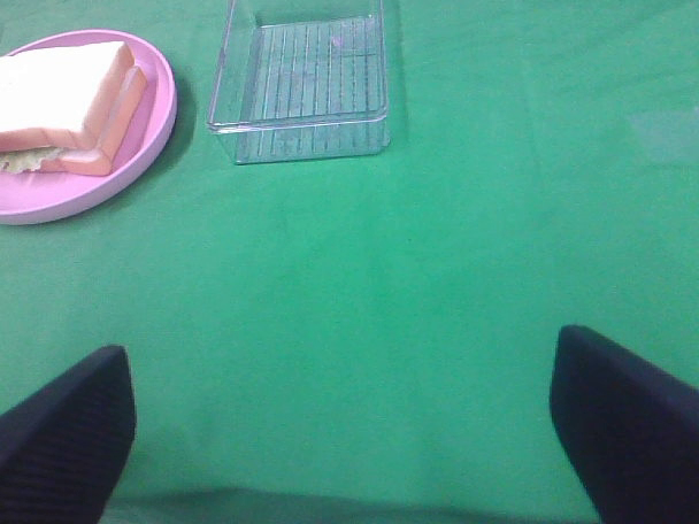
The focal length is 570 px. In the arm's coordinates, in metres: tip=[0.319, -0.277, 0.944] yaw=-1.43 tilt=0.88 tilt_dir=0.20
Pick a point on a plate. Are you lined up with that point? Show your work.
Plate: at (0, 197)
Spot straight below the gripper: (349, 484)
Error right in the image ≈ -0.265 m
Error up in the image ≈ 0.208 m
Image right, in the arm's axes = (cos(yaw), sin(yaw)) = (cos(-1.43), sin(-1.43)) = (0.140, -0.990)
Image up, in the arm's axes = (-sin(yaw), cos(yaw)) = (0.990, 0.140)
Move = error right × image right + error up × image up = -0.265 × (0.140, -0.990) + 0.208 × (0.990, 0.140) = (0.169, 0.291) m
New position = tip + move = (0.319, -0.277) + (0.169, 0.291) = (0.488, 0.014) m
Length of the move = √(0.169² + 0.291²) = 0.337 m
Lined up (within 0.02 m)? 0.337 ≥ 0.02, so no
